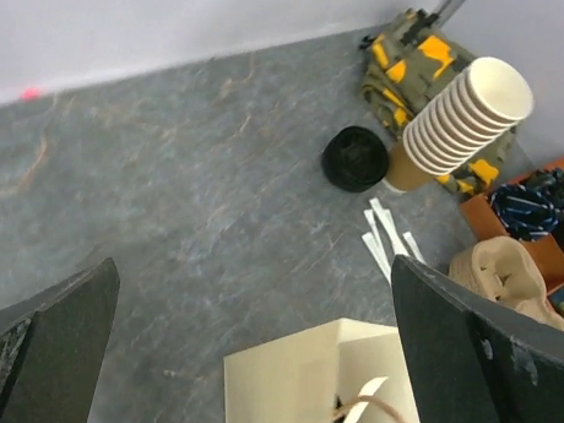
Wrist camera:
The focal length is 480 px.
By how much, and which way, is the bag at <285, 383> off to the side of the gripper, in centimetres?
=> Right by 2.3 cm
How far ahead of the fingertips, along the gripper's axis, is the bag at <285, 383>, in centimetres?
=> 5.6 cm
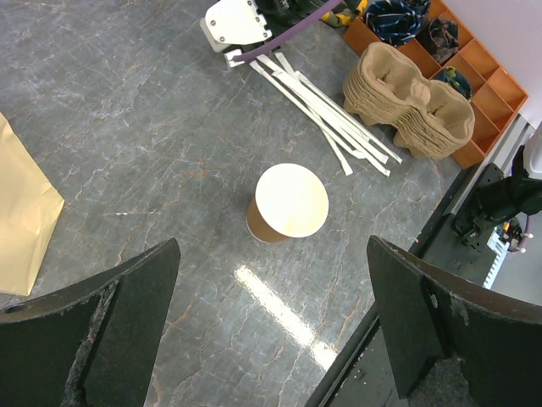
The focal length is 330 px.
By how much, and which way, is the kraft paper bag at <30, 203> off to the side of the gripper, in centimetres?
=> Left by 22.1 cm
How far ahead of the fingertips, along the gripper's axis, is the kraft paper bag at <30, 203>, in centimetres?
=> 11.1 cm
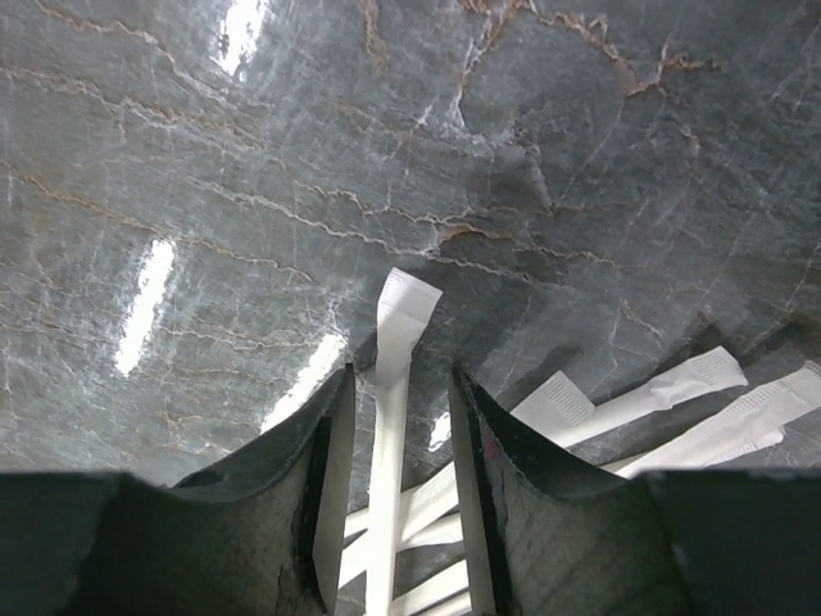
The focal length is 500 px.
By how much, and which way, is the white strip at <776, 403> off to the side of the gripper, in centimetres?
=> Right by 9.7 cm
